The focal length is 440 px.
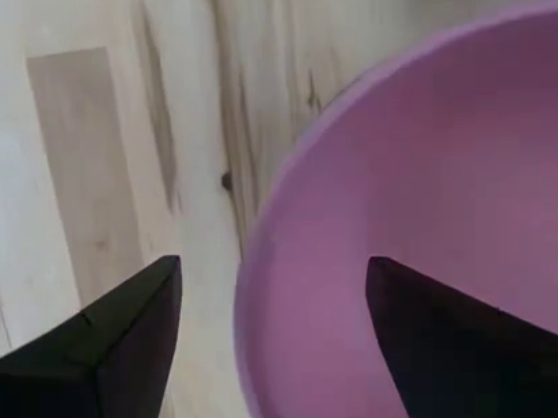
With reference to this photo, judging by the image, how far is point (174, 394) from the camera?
0.826ft

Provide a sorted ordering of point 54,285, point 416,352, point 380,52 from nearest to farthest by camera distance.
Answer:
1. point 416,352
2. point 380,52
3. point 54,285

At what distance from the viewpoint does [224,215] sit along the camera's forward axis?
21.8cm

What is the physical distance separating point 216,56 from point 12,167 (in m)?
0.126

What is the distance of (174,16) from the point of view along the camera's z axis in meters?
0.194

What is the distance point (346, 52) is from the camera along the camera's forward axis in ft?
0.631

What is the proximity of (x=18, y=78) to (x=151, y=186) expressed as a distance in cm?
8.7

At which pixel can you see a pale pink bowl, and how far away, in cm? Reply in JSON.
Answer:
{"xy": [481, 163], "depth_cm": 18.8}

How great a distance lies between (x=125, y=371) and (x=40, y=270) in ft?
0.683

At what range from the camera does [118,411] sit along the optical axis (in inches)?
2.47

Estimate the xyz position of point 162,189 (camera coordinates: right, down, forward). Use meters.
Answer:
(-0.059, -0.010, 0.217)

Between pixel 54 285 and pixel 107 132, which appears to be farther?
pixel 54 285

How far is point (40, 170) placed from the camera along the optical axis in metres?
0.222

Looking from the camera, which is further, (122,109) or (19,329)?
(19,329)

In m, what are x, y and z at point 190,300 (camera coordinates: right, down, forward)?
(-0.047, 0.049, 0.233)

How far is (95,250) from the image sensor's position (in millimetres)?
231

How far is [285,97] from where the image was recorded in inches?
7.86

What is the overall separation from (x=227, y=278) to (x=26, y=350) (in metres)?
0.170
